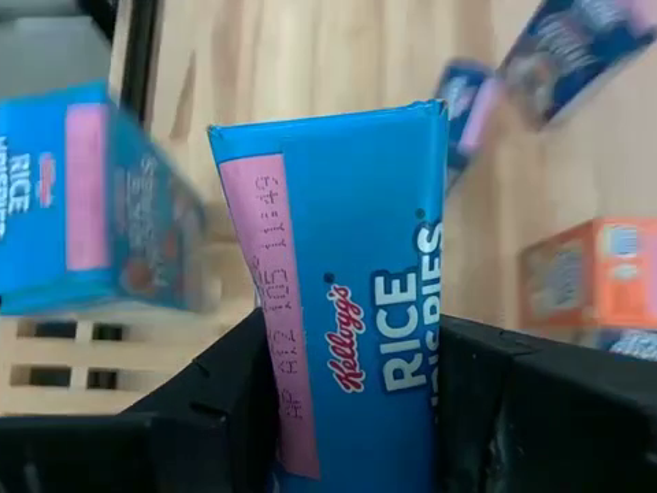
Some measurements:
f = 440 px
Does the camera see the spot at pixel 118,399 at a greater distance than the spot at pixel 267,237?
Yes
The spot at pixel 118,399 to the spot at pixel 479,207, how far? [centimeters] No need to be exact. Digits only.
35
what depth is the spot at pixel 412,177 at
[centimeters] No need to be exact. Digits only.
7
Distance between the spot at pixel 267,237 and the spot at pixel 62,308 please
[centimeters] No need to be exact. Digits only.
10
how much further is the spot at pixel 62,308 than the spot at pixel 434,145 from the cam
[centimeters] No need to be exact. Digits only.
7
